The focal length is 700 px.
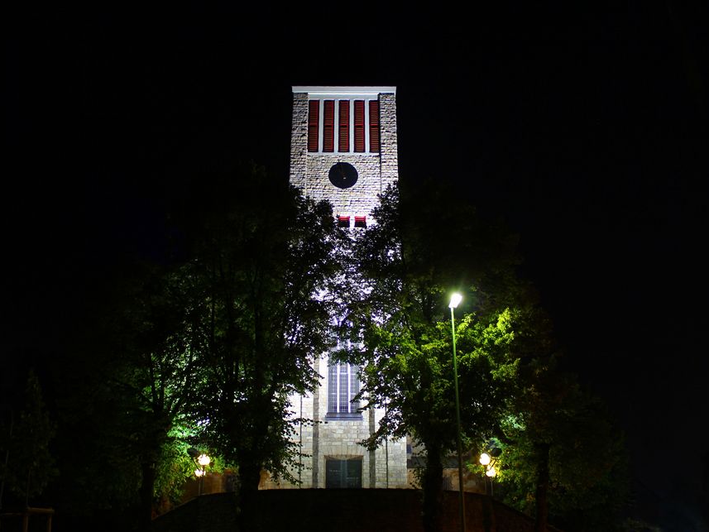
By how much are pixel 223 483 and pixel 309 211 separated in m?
13.9

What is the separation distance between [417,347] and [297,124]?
2005cm

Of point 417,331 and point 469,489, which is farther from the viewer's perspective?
point 469,489

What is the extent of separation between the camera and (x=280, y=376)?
22.7 meters

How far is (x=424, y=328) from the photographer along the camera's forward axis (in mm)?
23082

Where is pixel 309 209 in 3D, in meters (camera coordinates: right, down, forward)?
(-1.65, -2.08, 25.73)

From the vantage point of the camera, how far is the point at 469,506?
25.2 m

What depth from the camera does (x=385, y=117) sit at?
3891 cm

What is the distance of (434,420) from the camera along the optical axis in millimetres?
20770

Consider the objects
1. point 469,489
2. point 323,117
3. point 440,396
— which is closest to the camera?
point 440,396

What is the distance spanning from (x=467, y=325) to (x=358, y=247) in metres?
4.99

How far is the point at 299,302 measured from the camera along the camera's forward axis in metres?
24.2

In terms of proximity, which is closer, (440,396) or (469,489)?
(440,396)

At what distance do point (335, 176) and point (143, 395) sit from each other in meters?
17.4

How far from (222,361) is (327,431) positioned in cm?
1188

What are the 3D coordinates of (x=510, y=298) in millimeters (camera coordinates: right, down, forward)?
(5467, 1128, 24385)

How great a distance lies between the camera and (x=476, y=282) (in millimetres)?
24211

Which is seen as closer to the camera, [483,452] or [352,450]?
[483,452]

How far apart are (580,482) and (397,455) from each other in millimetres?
9248

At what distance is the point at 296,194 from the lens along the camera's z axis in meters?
25.2

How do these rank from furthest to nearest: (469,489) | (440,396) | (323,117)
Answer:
(323,117) → (469,489) → (440,396)

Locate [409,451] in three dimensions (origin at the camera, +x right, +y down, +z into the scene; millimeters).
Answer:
(2622, 8896, 33474)

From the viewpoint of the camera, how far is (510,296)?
2440 centimetres
